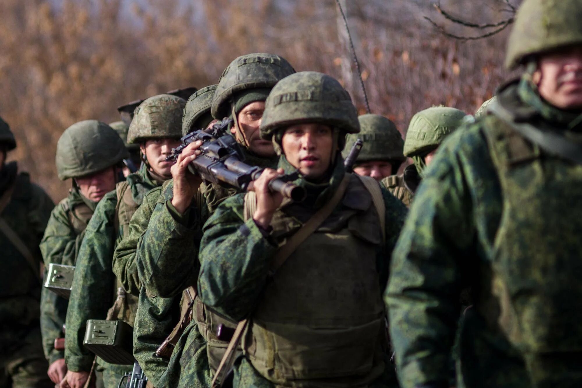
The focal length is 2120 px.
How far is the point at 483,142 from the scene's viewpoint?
24.0 ft

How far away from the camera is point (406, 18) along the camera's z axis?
1264 inches

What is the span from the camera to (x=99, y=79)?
67.3 metres

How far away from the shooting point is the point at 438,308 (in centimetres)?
729

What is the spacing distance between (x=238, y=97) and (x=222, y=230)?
2.29 metres

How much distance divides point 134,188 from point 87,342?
3.53ft

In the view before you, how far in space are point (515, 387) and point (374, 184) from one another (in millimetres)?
2602

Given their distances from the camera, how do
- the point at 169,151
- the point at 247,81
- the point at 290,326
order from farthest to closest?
the point at 169,151
the point at 247,81
the point at 290,326

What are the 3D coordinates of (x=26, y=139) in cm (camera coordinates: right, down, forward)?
(-789, -161, 6309)

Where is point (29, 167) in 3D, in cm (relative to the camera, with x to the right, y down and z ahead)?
(-770, -78, 6237)

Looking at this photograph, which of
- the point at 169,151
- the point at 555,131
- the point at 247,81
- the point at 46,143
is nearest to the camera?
the point at 555,131

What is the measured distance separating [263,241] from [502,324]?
5.79 ft

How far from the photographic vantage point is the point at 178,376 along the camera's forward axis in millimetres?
11625

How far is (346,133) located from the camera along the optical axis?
9687mm

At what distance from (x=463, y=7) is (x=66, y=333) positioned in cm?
2553

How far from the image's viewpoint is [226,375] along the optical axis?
964cm

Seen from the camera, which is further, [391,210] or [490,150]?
[391,210]

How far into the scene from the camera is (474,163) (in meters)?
7.25

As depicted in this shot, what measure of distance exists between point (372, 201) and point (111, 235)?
494 centimetres

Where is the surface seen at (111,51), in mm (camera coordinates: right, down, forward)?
(-6155, -4900, 72812)

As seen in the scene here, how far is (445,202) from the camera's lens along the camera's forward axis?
730 centimetres

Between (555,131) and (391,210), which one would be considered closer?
(555,131)
